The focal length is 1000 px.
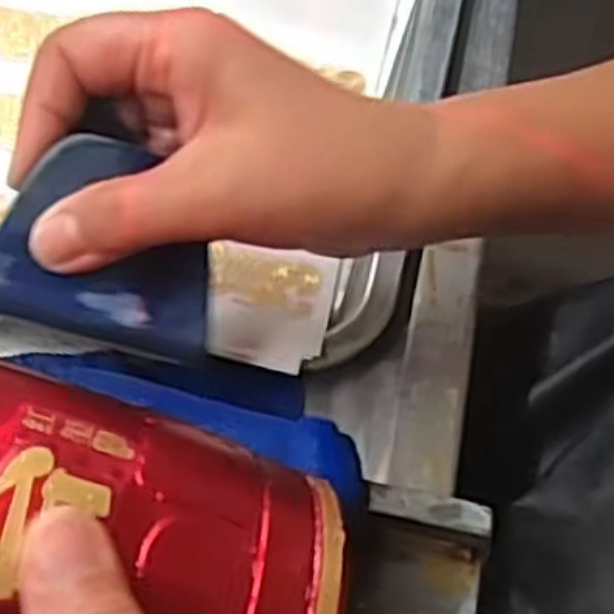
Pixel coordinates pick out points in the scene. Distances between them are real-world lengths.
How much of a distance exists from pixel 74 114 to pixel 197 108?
4.1 centimetres

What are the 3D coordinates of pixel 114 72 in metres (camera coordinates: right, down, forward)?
(-0.056, -0.069, 0.283)

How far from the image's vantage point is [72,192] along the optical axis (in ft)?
0.929

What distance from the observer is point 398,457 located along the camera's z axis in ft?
1.155

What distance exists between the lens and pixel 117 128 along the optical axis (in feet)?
0.993

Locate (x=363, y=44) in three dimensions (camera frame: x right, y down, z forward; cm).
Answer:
(2.4, -11.4, 42.8)

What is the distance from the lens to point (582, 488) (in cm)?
37.8

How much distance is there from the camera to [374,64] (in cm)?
42.4

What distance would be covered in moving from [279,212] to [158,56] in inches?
2.22

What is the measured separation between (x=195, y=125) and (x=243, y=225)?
1.24 inches

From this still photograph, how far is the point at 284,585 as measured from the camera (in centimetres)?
25.2

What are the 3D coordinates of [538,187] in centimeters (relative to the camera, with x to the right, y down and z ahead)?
(6.9, -3.7, 30.6)

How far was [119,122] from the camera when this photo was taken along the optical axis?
0.990 feet

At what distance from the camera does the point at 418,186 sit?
28.6 centimetres

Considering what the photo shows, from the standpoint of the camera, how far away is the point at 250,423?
1.026ft
